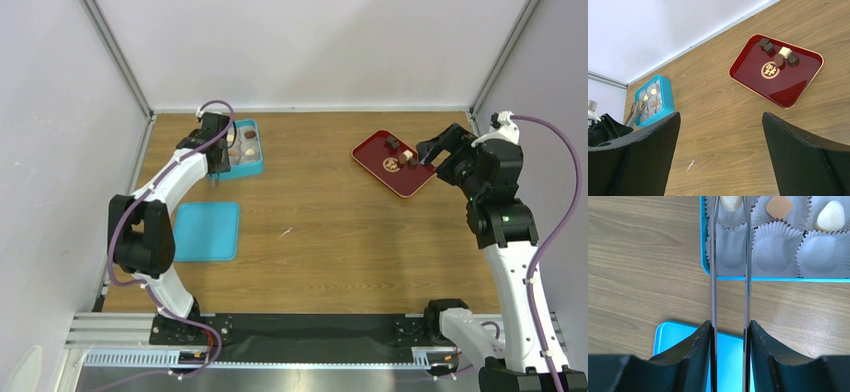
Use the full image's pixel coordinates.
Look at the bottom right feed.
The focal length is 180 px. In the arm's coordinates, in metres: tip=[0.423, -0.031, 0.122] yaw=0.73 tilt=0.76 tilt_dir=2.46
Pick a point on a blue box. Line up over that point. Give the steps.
Blue box: at (780, 278)
Going straight down, the gripper lands at: (742, 305)
Offset right in the picture ≈ 0.047 m
Offset up in the picture ≈ 0.039 m
Picture right, in the arm's axes = (cos(yaw), sin(yaw)) = (cos(0.73), sin(0.73)) = (0.745, 0.667)
Picture up, in the arm's axes = (-sin(yaw), cos(yaw)) = (-0.667, 0.745)
Move = offset right · picture right + offset up · picture up = 0.047 · (0.745, 0.667) + 0.039 · (-0.667, 0.745) = (0.009, 0.060) m
Target = tip + move = (0.423, -0.031) + (0.009, 0.060) = (0.432, 0.029) m
Distance to move = √(0.009² + 0.060²) = 0.061 m
Lined up before the move (within 0.02 m)? 0.061 ≥ 0.02, so no
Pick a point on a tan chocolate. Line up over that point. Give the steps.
Tan chocolate: at (779, 206)
Going straight down, the gripper lands at: (742, 305)
Offset right in the picture ≈ 0.048 m
Offset up in the picture ≈ 0.125 m
Picture right, in the arm's axes = (cos(yaw), sin(yaw)) = (cos(0.73), sin(0.73)) = (0.745, 0.667)
Picture up, in the arm's axes = (-sin(yaw), cos(yaw)) = (-0.667, 0.745)
Move = offset right · picture right + offset up · picture up = 0.048 · (0.745, 0.667) + 0.125 · (-0.667, 0.745) = (-0.048, 0.125) m
Target = tip + move = (0.423, -0.031) + (-0.048, 0.125) = (0.375, 0.094) m
Distance to move = √((-0.048)² + 0.125²) = 0.134 m
Lined up before the move (within 0.02 m)? 0.134 ≥ 0.02, so no
